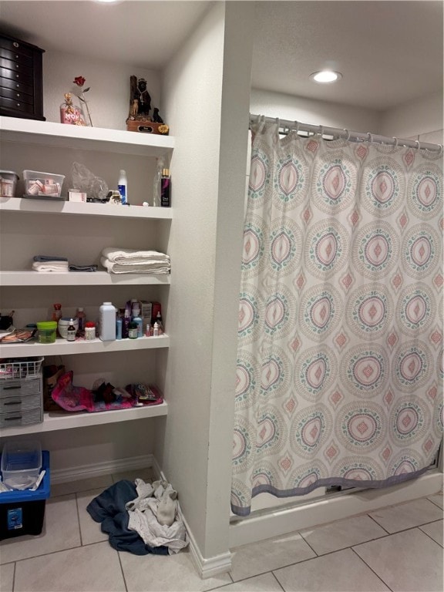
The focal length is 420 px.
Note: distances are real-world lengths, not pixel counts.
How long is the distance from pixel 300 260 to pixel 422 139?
1.51 metres

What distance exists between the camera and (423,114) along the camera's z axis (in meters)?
2.65

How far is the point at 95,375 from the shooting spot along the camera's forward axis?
240cm

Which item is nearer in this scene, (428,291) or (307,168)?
(307,168)

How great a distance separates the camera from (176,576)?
1.77 m

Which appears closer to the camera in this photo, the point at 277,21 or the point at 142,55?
the point at 277,21

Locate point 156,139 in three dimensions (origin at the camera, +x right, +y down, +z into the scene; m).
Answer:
(-0.32, -0.77, 2.05)

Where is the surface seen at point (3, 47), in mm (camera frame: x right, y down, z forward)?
(-938, -1067, 1791)

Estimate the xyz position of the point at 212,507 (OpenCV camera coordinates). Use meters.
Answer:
(-0.04, 0.89, 1.75)

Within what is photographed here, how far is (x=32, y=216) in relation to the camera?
2.14 metres

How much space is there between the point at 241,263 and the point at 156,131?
3.06 ft

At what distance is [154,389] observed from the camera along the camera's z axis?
242 cm

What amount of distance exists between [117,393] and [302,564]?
48.5 inches

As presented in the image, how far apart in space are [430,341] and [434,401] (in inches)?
14.3

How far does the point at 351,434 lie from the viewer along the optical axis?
6.97 ft

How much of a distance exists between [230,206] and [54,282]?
3.13 ft

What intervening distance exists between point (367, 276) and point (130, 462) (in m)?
1.75

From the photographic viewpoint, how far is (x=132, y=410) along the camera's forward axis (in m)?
2.20

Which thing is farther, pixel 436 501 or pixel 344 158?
pixel 436 501

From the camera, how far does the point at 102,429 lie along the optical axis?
2.47m

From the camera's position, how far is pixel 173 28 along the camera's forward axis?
1.80 m
